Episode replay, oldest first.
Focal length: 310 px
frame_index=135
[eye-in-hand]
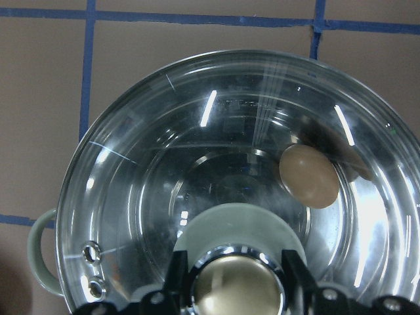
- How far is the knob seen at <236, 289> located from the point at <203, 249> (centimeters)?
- 2.3 cm
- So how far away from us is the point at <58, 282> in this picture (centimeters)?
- 22.9 cm
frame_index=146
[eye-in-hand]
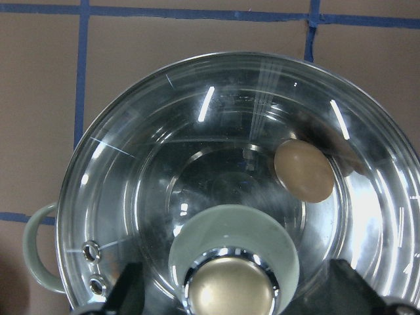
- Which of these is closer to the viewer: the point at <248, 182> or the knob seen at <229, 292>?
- the knob seen at <229, 292>
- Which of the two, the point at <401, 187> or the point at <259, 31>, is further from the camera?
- the point at <259, 31>
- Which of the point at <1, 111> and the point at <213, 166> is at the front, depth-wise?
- the point at <213, 166>
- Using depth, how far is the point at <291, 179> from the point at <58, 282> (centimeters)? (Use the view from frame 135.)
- 19.8 cm
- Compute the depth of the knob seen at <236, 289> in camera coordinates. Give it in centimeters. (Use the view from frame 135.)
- 13.3 cm
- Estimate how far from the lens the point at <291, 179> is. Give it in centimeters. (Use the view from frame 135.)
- 25.5 cm
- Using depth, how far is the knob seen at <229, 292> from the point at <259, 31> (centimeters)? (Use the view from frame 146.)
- 26.6 cm
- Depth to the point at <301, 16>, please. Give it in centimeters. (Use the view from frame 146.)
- 31.1 cm
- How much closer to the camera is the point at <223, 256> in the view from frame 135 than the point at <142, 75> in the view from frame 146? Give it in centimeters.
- 19.4 cm
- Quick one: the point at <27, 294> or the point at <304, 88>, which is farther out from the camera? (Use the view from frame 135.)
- the point at <27, 294>
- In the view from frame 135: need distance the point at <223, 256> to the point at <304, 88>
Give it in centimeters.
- 12.6 cm
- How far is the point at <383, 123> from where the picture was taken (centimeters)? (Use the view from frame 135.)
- 19.0 cm
